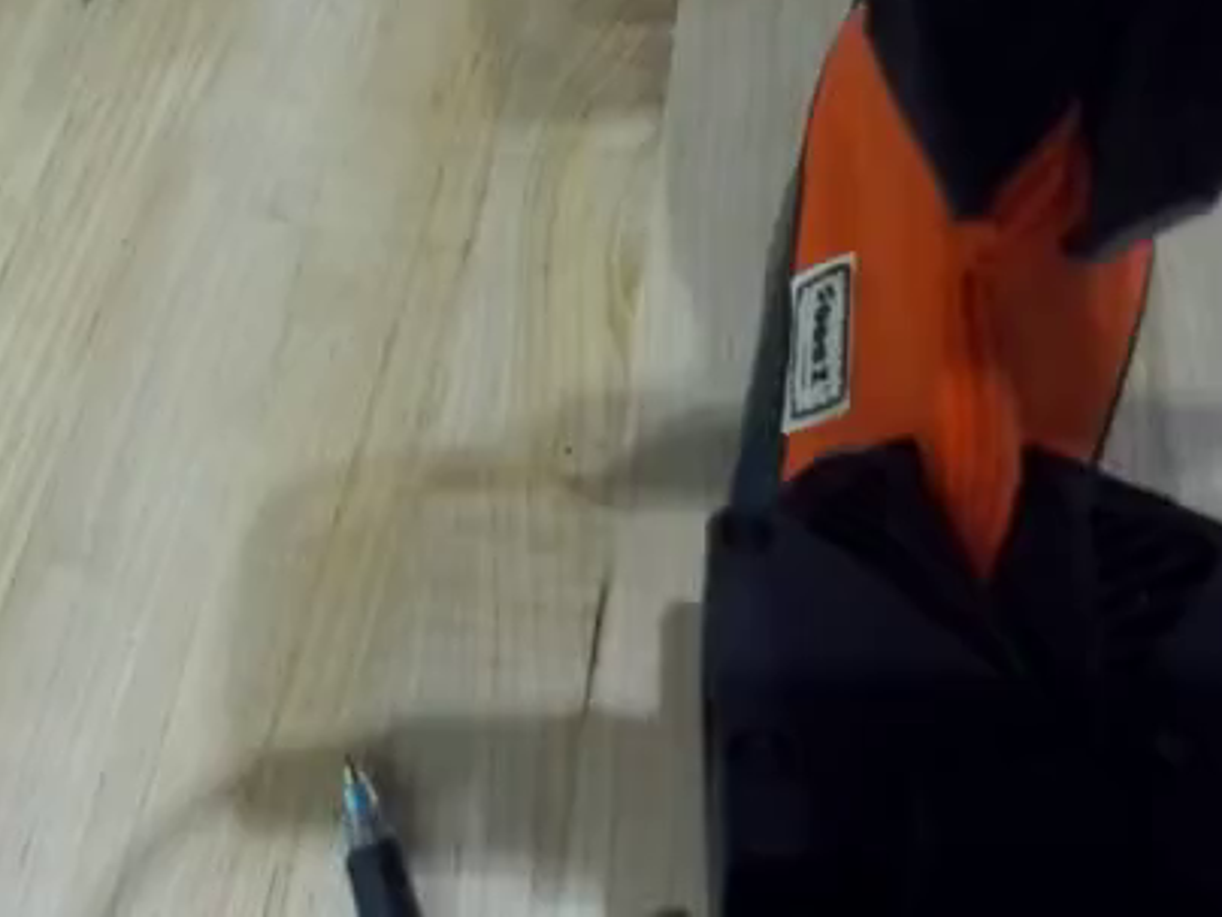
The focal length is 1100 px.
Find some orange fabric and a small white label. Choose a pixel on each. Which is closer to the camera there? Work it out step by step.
Orange fabric: pixel (990, 322), depth ≈ 17.9 cm
Small white label: pixel (824, 285), depth ≈ 23.3 cm
Compare the depths: 17.9 < 23.3
Answer: orange fabric
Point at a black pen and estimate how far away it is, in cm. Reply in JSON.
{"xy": [373, 854], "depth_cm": 22.4}
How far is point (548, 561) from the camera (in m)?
0.26
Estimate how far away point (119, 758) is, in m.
0.24
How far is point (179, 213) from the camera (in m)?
0.30
